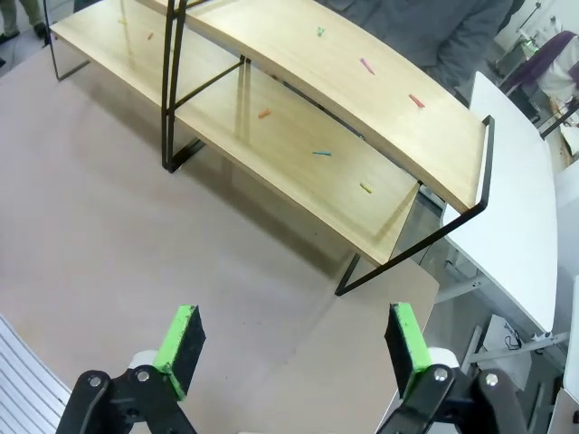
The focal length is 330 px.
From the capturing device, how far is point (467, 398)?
3.25 inches

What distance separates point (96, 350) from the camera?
16.92 inches

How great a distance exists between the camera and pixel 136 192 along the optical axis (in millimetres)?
560

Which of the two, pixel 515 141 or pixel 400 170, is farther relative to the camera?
pixel 515 141

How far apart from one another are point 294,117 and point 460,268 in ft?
4.068

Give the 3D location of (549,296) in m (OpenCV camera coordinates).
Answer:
(0.849, 0.236, 0.811)

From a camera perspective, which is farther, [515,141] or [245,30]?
[515,141]

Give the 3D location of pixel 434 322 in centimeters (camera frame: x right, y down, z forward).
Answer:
(71.1, 48.3, 145.1)

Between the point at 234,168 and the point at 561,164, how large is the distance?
1715 millimetres

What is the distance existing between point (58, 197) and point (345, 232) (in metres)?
0.517

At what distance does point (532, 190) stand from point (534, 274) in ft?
1.281

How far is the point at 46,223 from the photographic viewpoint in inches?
18.86

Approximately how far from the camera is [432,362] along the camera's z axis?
0.097 metres

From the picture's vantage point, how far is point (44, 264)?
451 millimetres

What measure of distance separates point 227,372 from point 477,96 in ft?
4.549

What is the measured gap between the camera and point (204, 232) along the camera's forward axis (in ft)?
1.874

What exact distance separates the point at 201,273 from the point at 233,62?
39.1cm

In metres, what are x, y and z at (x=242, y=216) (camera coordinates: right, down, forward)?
(-0.089, -0.014, 0.607)

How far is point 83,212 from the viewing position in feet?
1.679

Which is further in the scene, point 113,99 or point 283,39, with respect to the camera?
point 113,99

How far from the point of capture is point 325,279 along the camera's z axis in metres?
0.604

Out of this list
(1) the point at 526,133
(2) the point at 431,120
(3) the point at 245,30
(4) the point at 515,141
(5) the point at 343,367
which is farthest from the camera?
(1) the point at 526,133

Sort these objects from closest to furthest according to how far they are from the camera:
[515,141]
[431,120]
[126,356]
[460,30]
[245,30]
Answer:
[245,30] < [431,120] < [126,356] < [460,30] < [515,141]
